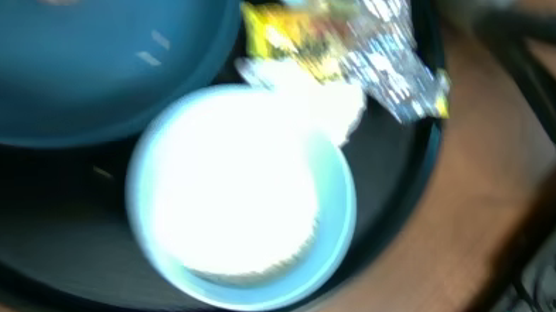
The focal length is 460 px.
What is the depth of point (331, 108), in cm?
29.5
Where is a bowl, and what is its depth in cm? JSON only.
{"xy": [246, 110], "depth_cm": 26.0}
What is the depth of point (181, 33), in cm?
27.8
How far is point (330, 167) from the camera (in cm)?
27.7
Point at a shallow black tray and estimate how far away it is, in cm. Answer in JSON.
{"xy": [55, 261], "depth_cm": 25.1}
